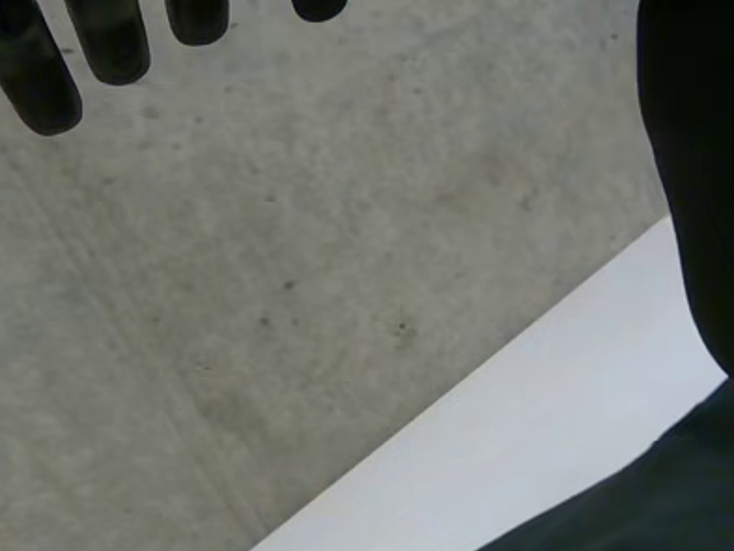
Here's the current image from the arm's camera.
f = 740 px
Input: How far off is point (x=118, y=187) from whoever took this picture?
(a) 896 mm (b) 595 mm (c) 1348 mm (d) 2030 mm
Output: b
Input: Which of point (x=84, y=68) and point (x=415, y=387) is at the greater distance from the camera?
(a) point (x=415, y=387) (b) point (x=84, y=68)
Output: a
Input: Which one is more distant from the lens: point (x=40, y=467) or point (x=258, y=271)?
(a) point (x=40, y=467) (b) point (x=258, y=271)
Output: b
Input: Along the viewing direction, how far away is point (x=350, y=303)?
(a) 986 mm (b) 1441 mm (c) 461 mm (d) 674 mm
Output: d
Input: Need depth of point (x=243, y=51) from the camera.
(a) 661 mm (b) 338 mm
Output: a
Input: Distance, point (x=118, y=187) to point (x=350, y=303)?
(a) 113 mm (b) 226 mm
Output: b
